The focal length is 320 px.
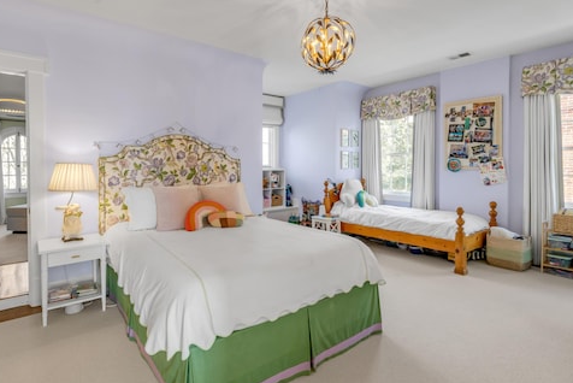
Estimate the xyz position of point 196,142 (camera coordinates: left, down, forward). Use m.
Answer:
(1.09, -0.59, 3.67)

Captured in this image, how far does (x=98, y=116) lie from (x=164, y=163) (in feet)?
2.68

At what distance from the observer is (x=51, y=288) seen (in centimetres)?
282

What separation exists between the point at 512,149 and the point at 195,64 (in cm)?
425

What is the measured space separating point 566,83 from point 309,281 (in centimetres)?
412

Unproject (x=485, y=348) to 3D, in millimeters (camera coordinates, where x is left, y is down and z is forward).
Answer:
(-1383, 1097, 2502)

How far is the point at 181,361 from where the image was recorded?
1.61 metres

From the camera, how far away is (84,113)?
2872 millimetres

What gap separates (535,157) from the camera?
14.1ft

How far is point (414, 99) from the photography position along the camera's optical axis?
17.4ft

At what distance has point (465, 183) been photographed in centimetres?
492

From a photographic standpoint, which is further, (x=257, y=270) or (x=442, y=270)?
(x=442, y=270)

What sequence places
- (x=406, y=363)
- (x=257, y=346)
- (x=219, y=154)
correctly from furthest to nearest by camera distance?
(x=219, y=154), (x=406, y=363), (x=257, y=346)

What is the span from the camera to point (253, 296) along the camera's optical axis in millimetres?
1774

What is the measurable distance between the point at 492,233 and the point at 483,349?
235cm

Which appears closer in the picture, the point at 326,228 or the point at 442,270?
the point at 442,270

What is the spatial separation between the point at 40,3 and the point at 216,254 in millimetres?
2774

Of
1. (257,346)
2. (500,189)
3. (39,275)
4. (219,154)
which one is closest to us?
(257,346)

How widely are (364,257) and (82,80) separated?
3.00 m

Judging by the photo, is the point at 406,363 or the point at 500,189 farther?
the point at 500,189

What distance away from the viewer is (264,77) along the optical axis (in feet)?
16.8

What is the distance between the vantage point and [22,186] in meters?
6.62

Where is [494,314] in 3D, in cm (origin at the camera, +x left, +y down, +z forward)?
(-176, 105, 304)
